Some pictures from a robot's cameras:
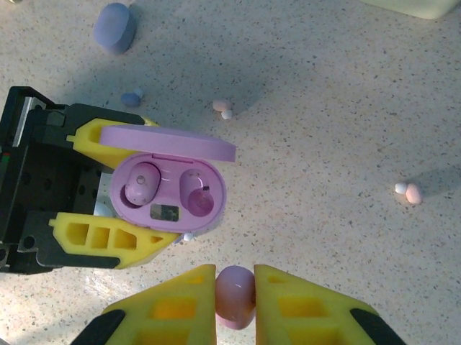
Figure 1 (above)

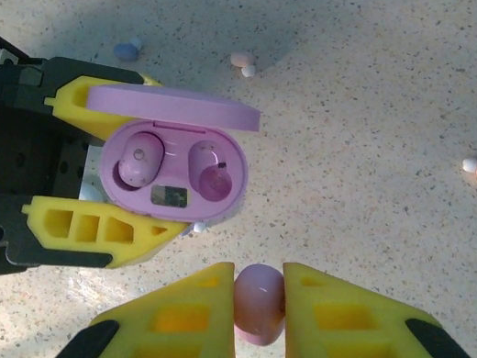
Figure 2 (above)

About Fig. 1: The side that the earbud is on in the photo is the left.
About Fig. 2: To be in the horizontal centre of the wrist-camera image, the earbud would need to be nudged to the right.
